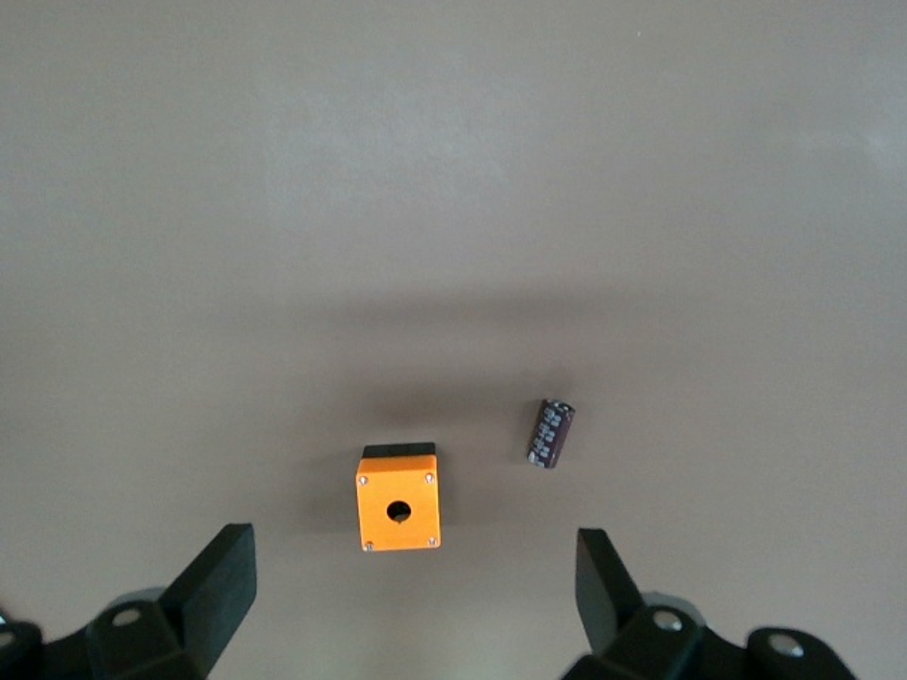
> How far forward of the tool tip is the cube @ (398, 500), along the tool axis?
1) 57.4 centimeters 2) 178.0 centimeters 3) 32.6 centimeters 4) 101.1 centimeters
3)
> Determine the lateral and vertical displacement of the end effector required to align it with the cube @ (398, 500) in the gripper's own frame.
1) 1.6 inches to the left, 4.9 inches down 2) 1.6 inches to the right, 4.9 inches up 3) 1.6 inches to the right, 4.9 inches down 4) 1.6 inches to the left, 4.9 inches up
1)
